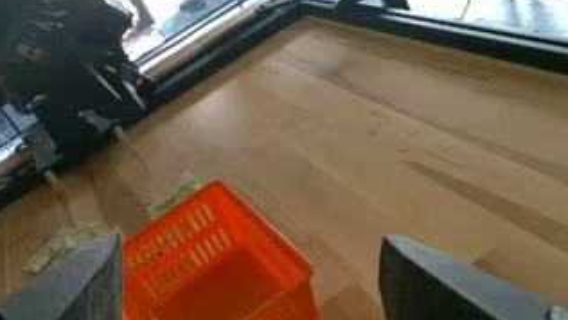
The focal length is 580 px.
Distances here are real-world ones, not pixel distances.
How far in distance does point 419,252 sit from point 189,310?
13.94 inches

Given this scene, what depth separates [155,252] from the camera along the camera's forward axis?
1.446ft

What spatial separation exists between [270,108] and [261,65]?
0.399ft

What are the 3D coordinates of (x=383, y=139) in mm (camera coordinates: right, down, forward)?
(82, -18, 513)

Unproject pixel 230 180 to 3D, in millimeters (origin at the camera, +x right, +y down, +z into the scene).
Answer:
(-52, 20, 556)

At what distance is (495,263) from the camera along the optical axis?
0.365 metres

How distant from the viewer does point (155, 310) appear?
44.3cm

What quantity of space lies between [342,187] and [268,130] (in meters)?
0.148

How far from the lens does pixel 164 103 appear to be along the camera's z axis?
2.568 ft

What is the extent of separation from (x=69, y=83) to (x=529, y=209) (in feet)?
1.333

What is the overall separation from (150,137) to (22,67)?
21.0 cm

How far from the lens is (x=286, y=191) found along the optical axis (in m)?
0.508

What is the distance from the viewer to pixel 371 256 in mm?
408

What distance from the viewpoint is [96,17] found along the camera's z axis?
575 millimetres

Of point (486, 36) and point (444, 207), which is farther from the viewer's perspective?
point (486, 36)

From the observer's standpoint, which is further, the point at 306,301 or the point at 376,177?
the point at 376,177

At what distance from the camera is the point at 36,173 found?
2.405 ft

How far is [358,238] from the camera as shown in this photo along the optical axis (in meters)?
0.428

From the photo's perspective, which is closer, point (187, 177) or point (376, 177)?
point (376, 177)

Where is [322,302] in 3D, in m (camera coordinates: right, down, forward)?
(0.024, 0.093, 0.389)

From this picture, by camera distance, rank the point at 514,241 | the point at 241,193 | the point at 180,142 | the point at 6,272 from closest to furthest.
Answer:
the point at 514,241 < the point at 241,193 < the point at 6,272 < the point at 180,142

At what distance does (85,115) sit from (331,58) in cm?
32.4

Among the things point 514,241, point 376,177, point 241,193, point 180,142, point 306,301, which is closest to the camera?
point 306,301
